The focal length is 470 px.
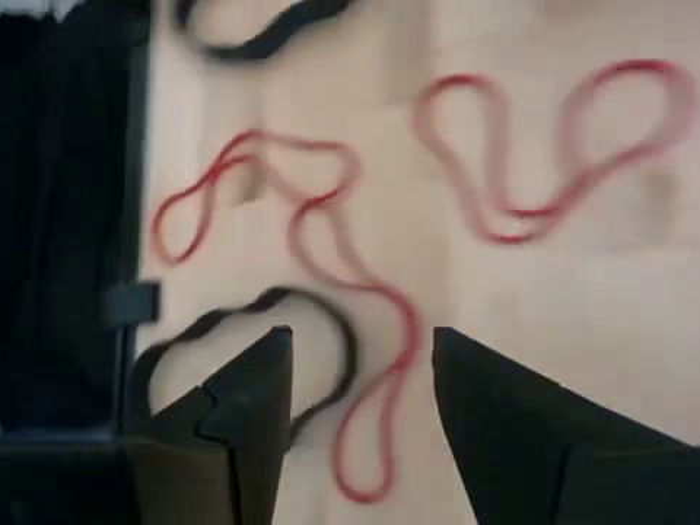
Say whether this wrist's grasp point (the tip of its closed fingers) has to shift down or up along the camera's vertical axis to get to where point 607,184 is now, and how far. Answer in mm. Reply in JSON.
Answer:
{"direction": "up", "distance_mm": 47}

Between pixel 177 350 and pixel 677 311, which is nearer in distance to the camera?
pixel 677 311

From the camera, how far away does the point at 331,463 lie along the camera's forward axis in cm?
20.6

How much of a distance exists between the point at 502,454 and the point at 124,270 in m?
0.27

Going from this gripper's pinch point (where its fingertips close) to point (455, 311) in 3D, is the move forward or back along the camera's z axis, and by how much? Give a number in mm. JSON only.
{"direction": "forward", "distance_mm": 82}

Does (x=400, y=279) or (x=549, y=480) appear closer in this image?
(x=549, y=480)

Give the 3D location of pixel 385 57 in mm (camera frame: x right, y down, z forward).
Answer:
(16, -95, 221)

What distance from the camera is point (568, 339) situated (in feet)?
0.57

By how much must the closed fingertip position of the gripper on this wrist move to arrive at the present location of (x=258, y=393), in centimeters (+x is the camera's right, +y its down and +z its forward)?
(-1.7, 0.1, -3.8)

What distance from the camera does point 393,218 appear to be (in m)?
0.21

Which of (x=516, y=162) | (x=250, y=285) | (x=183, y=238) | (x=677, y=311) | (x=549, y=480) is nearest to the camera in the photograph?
(x=549, y=480)

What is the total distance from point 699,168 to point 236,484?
0.18 m

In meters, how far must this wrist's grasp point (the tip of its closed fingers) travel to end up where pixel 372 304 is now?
0.10

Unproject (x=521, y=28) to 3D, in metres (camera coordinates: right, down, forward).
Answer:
(0.069, -0.094, 0.195)

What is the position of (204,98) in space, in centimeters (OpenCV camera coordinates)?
(-8.5, -9.6, 27.1)

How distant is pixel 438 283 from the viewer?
19.6 centimetres

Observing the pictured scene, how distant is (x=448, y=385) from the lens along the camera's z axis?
93 mm

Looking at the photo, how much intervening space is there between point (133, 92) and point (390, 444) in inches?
10.55

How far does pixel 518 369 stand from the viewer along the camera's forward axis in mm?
82

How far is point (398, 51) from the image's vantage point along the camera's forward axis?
0.22 meters

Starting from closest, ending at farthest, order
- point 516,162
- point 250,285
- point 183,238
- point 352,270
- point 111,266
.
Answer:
point 516,162 → point 352,270 → point 250,285 → point 183,238 → point 111,266

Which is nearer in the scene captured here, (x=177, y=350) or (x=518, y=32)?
(x=518, y=32)

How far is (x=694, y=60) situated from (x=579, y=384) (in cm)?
11.7

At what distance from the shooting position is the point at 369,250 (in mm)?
211

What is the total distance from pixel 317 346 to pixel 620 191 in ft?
0.44

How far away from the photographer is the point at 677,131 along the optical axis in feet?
0.55

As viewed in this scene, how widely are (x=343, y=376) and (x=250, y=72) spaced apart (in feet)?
0.56
